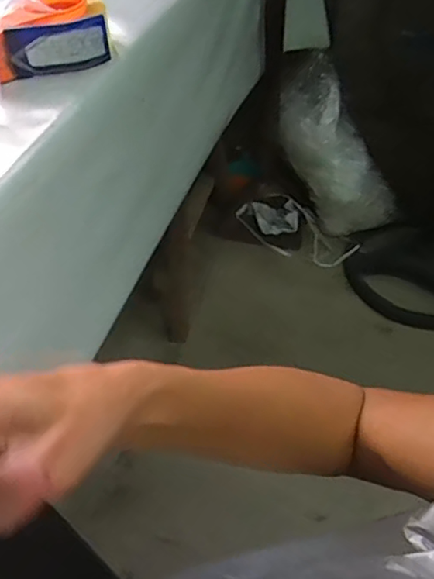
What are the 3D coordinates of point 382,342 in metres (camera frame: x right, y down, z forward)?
(0.398, 0.128, 1.396)

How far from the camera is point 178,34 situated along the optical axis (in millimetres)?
938

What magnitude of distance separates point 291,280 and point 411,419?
1.198 metres

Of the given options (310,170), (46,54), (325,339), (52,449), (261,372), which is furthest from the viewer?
(310,170)

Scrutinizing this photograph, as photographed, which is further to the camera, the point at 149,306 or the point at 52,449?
the point at 149,306

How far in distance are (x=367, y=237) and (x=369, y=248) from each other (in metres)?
0.036

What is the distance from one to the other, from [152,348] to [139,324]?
0.232 ft

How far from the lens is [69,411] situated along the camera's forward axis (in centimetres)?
22.5

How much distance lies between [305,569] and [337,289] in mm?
1248

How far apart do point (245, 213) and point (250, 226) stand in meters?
0.070

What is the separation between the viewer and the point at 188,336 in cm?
141.3

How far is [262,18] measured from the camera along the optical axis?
4.126 ft

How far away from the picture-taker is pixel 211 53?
104.6cm

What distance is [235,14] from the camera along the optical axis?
1.107 metres

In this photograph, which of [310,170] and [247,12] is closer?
[247,12]

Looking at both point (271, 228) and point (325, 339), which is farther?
point (271, 228)

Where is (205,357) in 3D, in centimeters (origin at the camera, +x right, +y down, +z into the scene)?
(-2.8, 16.9, 142.7)

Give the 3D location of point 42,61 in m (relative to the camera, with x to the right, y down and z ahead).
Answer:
(-0.205, -0.267, 0.647)

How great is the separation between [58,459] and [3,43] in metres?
0.557

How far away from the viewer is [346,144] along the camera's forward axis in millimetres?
1501

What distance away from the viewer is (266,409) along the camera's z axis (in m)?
0.359

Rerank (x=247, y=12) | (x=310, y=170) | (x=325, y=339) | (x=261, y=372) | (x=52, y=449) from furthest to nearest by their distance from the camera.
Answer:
(x=310, y=170), (x=325, y=339), (x=247, y=12), (x=261, y=372), (x=52, y=449)

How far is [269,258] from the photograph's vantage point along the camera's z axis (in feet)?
5.364
